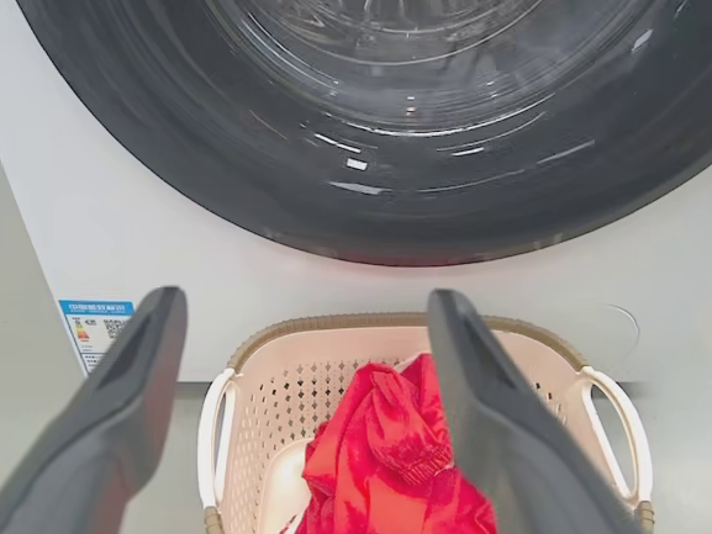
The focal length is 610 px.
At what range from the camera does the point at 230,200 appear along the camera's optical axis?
0.396m

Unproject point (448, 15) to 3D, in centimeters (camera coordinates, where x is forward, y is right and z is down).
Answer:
(39.5, 6.1, -16.6)

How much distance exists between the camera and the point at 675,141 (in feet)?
1.228

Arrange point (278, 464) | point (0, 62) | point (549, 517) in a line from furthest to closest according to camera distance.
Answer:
point (278, 464)
point (0, 62)
point (549, 517)

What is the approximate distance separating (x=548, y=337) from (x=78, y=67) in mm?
381

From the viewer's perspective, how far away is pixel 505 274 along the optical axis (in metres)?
0.491

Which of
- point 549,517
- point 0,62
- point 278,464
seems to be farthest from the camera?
point 278,464

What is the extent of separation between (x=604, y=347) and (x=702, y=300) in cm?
8.9

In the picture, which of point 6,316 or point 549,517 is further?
point 6,316

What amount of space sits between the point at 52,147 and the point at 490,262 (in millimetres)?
335

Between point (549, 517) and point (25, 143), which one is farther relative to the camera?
point (25, 143)

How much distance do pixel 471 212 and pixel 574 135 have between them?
7.9 cm

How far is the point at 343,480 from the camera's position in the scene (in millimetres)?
425

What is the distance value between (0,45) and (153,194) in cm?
13.5

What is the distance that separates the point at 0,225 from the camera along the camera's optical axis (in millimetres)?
764

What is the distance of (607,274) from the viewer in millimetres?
499

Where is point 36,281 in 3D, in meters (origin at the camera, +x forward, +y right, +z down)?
(0.688, -0.376, 0.019)

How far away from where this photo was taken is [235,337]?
52.7 centimetres

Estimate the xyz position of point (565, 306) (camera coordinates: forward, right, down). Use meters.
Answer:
(0.521, 0.177, 0.034)

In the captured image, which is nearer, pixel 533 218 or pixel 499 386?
pixel 499 386

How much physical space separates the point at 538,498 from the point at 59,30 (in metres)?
0.358

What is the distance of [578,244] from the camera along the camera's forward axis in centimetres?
47.6

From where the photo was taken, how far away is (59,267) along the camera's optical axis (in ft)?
1.542
